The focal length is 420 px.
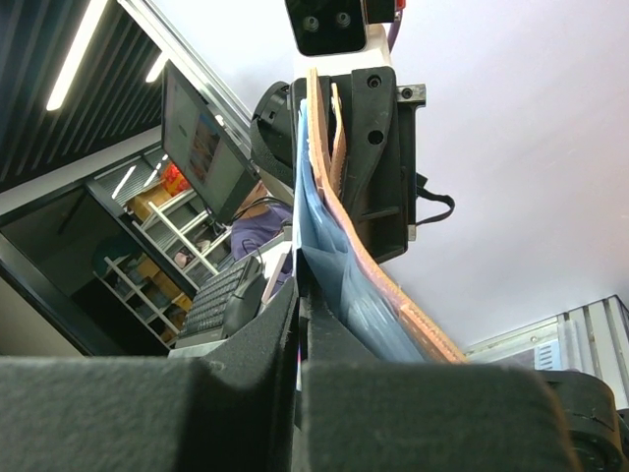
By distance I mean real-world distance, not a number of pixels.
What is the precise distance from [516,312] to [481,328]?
73 millimetres

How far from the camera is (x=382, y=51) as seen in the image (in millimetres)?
236

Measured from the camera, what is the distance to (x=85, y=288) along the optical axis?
14.405 ft

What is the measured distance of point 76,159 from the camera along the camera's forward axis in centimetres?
424.3

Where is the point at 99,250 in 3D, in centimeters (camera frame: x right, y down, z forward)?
(-235.5, 15.6, 465.3)

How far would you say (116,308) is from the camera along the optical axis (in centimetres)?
461.9

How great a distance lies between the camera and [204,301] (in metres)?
0.818

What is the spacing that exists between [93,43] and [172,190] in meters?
1.800

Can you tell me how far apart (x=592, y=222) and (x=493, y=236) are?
0.133 metres

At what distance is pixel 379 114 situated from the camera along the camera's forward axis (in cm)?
20.9

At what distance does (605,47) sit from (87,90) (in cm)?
384.0

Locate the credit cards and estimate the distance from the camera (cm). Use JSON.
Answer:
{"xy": [345, 280], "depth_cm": 11.9}

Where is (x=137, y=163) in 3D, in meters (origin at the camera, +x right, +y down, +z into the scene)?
(-2.016, -0.822, 4.817)

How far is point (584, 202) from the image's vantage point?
0.579 m

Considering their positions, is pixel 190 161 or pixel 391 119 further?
pixel 190 161

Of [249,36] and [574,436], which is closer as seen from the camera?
[574,436]

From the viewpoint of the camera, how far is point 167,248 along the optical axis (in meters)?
4.490

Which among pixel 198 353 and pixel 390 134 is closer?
pixel 390 134
